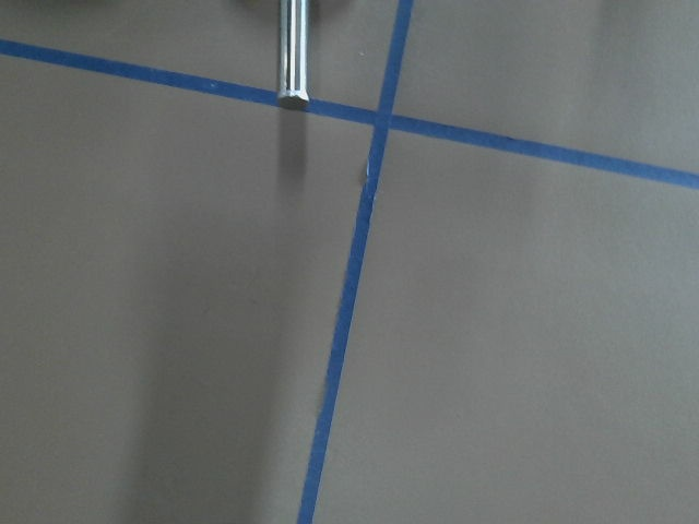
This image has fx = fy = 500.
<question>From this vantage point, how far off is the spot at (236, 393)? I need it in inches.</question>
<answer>13.3 in</answer>
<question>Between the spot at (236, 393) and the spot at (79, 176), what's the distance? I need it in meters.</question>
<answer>0.181 m</answer>
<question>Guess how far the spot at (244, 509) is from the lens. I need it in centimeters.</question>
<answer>33.6 cm</answer>
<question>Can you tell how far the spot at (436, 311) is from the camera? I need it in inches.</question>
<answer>13.5 in</answer>
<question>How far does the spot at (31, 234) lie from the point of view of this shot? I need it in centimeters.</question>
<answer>34.0 cm</answer>
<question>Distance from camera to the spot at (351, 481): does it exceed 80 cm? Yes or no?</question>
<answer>no</answer>
